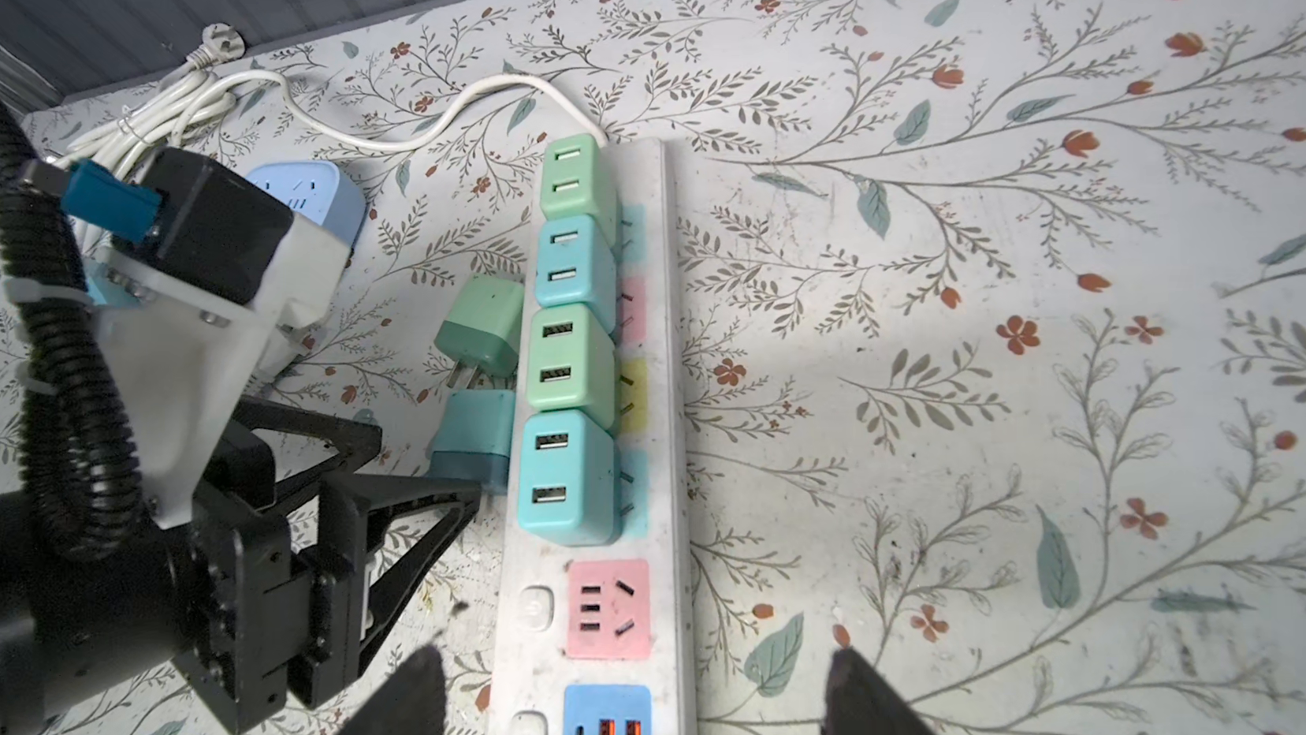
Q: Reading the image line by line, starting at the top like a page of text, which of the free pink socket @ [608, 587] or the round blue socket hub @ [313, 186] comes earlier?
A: the round blue socket hub
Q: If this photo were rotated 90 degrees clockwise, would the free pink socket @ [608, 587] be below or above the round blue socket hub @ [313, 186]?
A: below
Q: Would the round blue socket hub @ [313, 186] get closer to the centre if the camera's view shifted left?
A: yes
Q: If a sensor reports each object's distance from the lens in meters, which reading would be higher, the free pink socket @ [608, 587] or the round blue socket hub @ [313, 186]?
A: the round blue socket hub
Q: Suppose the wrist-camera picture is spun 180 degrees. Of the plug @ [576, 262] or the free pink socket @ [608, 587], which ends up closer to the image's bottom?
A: the plug
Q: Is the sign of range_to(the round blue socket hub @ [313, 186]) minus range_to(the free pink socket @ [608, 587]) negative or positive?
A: positive
